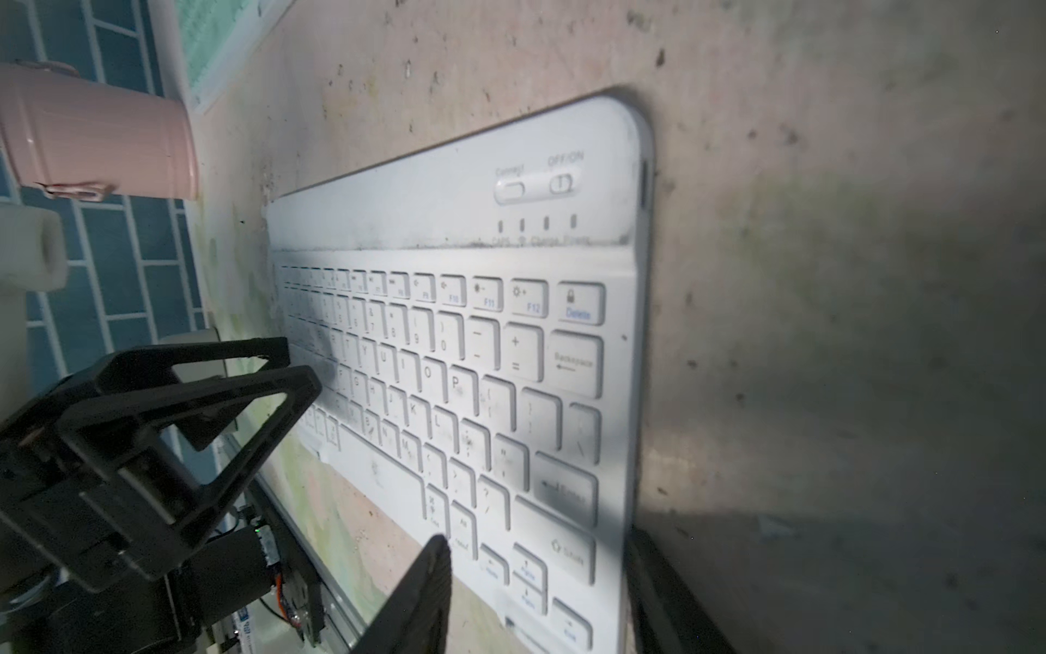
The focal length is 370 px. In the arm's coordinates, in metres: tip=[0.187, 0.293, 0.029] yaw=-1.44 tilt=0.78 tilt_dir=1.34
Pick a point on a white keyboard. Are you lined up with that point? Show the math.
White keyboard: pixel (470, 352)
Spot straight below the gripper: (555, 527)
Error right in the image ≈ -0.034 m
Error up in the image ≈ 0.041 m
Image right, in the arm's axes = (cos(yaw), sin(yaw)) = (cos(-1.44), sin(-1.44)) = (0.130, -0.991)
Image up, in the arm's axes = (-sin(yaw), cos(yaw)) = (0.991, 0.130)
Move = error right × image right + error up × image up = -0.034 × (0.130, -0.991) + 0.041 × (0.991, 0.130) = (0.036, 0.039) m
New position = tip + move = (0.187, 0.293) + (0.036, 0.039) = (0.223, 0.332) m
Distance to move = √(0.036² + 0.039²) = 0.053 m
Lined up (within 0.02 m)? 0.053 ≥ 0.02, so no
